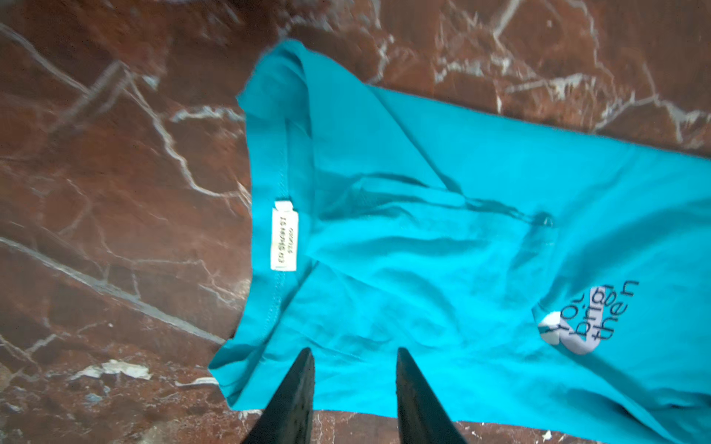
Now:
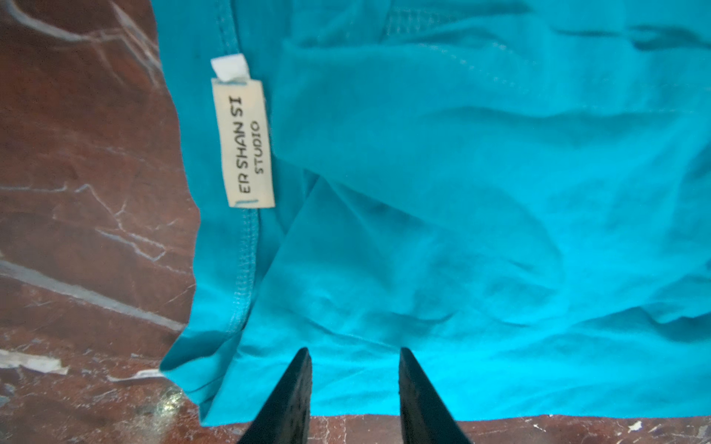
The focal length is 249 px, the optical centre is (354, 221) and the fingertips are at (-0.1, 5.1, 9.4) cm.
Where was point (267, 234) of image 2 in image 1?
[289, 285]
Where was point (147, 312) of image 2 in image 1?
[214, 335]
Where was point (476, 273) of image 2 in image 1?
[405, 314]
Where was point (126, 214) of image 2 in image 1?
[218, 276]
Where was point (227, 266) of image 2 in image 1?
[264, 303]
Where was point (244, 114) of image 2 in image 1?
[286, 225]
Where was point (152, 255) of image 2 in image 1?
[227, 299]
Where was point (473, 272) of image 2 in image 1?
[403, 314]
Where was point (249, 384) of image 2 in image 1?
[266, 381]
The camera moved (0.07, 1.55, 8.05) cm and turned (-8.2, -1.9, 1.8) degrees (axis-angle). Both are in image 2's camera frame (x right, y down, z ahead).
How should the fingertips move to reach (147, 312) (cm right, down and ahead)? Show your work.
Same point in image 1: (214, 335)
Lens distortion: small
Without the rotation = (214, 335) rotated by (8.2, 1.9, -1.8) degrees = (235, 297)
Shift in x = 235 - 147 = 88 px
Pixels from centre = 235 - 354 = -119 px
Depth = (focal length * move right - pixels from centre * move ahead) / shift = (249 * 0.07 - (-119) * 8.05) / 88 = (17.43 - (-957.95)) / 88 = 975.38 / 88 = 11.1 cm
Right of the camera: about -9.3 cm
Down from the camera: about 3.8 cm
From the fingertips = (right, down, depth) - fingertips = (-9.3, 3.8, 11.1) - (-0.1, 5.1, 9.4) = (-9.2, -1.3, 1.7) cm
Is that point where the fingertips would close? no
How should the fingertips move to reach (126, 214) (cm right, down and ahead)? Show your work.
Same point in image 1: (218, 276)
Lens distortion: small
Without the rotation = (218, 276) rotated by (8.2, 1.9, -1.8) degrees = (233, 243)
Shift in x = 233 - 126 = 107 px
Pixels from centre = 233 - 354 = -121 px
Depth = (focal length * move right - pixels from centre * move ahead) / shift = (249 * 0.07 - (-121) * 8.05) / 107 = (17.43 - (-974.05)) / 107 = 991.48 / 107 = 9.3 cm
Right of the camera = (x - centre x) * depth / focal length = (126 - 354) * 9.3 / 249 = -8.5 cm
Down from the camera = (y - centre y) * depth / focal length = (214 - 221) * 9.3 / 249 = -0.3 cm
From the fingertips = (right, down, depth) - fingertips = (-8.5, -0.3, 9.3) - (-0.1, 5.1, 9.4) = (-8.4, -5.4, -0.1) cm
Is that point where the fingertips would close? no
